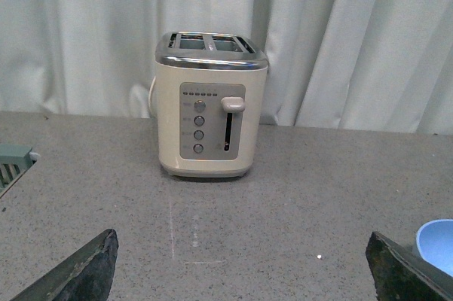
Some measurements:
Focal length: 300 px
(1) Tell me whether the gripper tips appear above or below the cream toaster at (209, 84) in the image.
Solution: below
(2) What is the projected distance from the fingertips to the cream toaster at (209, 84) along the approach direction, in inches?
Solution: 12.8 in
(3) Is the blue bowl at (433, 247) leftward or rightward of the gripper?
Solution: right
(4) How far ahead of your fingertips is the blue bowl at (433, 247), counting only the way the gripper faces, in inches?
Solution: 7.3 in
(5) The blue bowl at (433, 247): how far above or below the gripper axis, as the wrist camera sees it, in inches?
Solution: down 6.8 in
